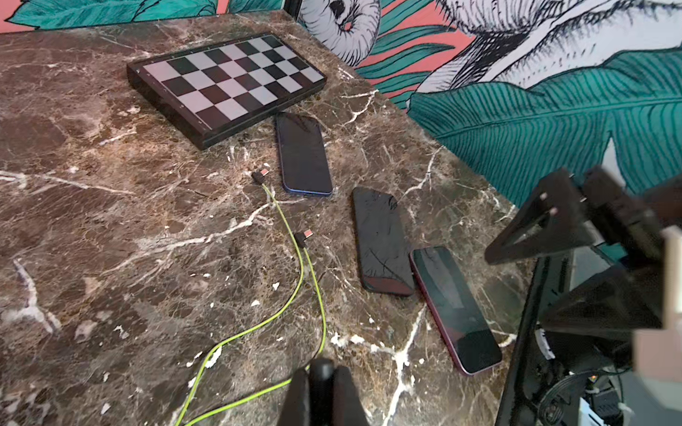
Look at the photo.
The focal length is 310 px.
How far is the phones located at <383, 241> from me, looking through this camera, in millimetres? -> about 420 mm
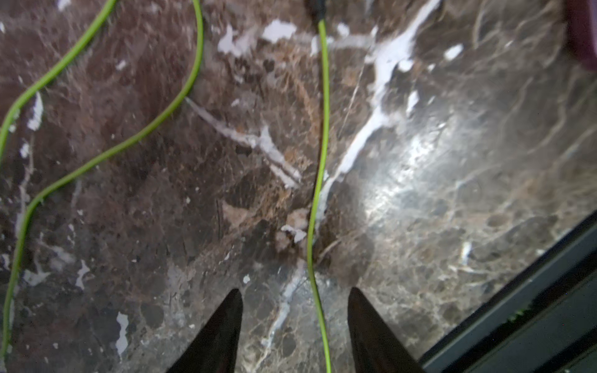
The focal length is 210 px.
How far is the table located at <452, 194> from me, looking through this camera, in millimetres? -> about 100 mm
